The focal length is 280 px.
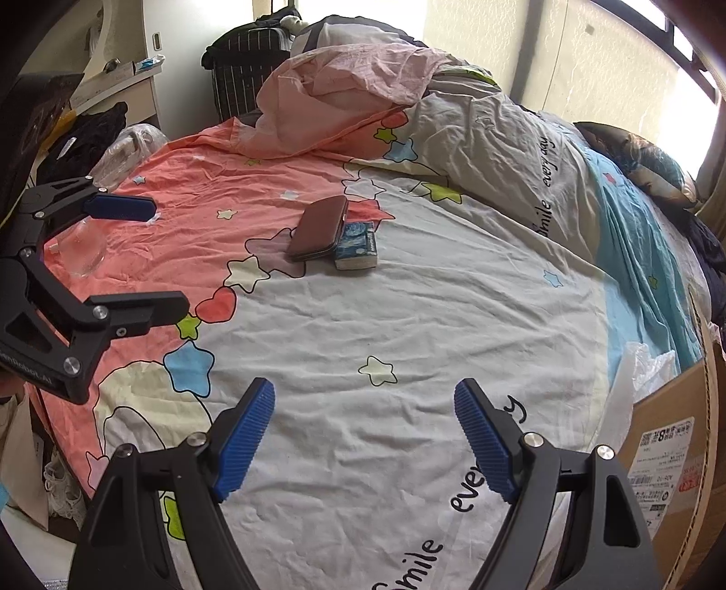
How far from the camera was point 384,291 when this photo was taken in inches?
11.34

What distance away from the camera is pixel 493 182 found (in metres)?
0.36

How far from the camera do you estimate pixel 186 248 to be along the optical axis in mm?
308

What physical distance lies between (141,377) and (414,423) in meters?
0.27

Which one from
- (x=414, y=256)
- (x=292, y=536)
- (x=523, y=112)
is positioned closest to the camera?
(x=292, y=536)

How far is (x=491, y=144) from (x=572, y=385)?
0.37 metres

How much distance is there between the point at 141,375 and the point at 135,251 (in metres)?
0.21

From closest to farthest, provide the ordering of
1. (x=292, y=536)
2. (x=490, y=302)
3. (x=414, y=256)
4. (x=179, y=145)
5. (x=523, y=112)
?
(x=292, y=536) → (x=490, y=302) → (x=414, y=256) → (x=523, y=112) → (x=179, y=145)

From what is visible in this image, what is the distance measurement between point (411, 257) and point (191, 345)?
26.1cm

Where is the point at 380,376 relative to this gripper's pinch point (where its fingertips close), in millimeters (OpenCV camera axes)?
(14, 20, 105)

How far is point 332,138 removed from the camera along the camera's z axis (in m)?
0.43

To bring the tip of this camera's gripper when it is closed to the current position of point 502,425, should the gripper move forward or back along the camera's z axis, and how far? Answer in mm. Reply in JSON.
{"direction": "back", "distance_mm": 49}

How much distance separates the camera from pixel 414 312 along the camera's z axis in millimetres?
276

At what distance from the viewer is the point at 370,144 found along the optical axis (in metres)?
0.43

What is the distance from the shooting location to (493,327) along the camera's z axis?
0.883 ft

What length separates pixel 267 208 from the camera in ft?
1.18

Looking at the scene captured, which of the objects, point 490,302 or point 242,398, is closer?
point 242,398

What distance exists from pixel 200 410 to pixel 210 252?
19.4cm

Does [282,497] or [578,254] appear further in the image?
[578,254]

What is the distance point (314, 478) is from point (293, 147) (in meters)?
0.50

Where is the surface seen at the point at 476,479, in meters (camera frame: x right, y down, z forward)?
(0.093, 0.139, 0.185)

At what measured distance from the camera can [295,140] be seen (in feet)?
1.41

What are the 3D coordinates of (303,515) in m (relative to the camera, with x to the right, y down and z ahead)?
(-0.046, 0.155, 0.167)

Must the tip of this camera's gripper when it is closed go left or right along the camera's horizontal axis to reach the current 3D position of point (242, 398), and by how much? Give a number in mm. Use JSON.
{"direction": "left", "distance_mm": 46}

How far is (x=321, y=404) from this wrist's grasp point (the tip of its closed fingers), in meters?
0.10

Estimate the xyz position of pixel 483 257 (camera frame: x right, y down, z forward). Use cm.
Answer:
(15.3, -6.8, 32.9)

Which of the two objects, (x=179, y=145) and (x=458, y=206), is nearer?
(x=458, y=206)
